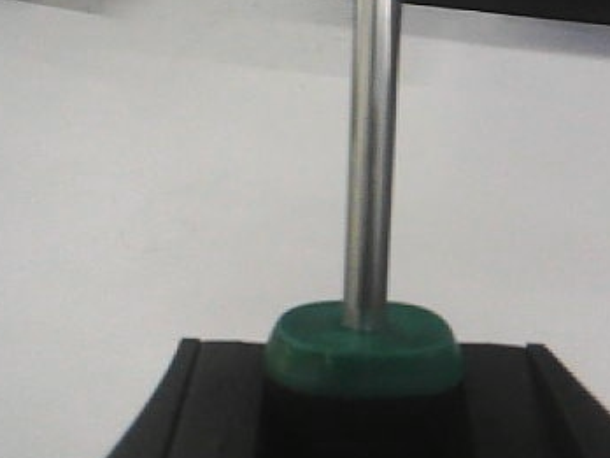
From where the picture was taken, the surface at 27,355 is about 0.649 metres away.
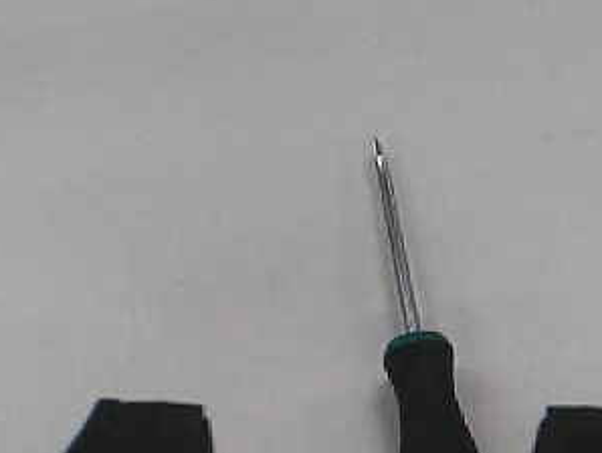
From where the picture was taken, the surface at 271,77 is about 0.460 metres away.
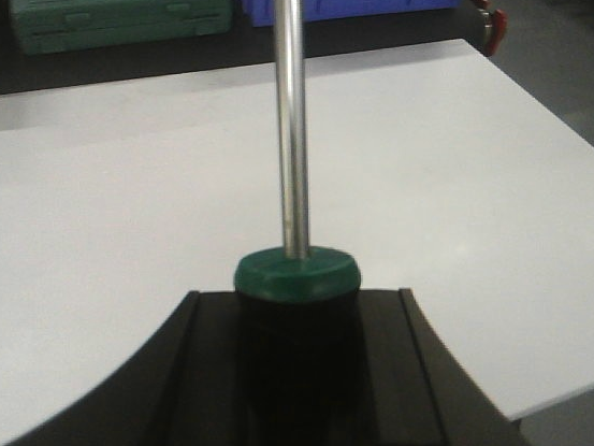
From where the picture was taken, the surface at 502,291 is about 0.617 metres away.
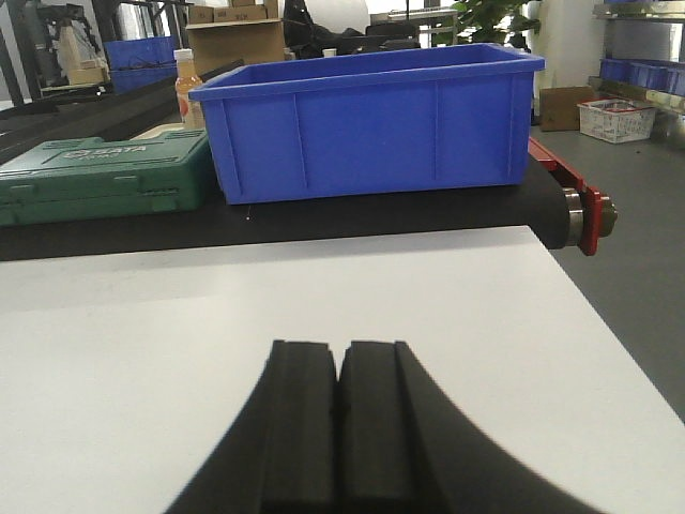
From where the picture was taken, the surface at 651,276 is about 1.965 metres away.
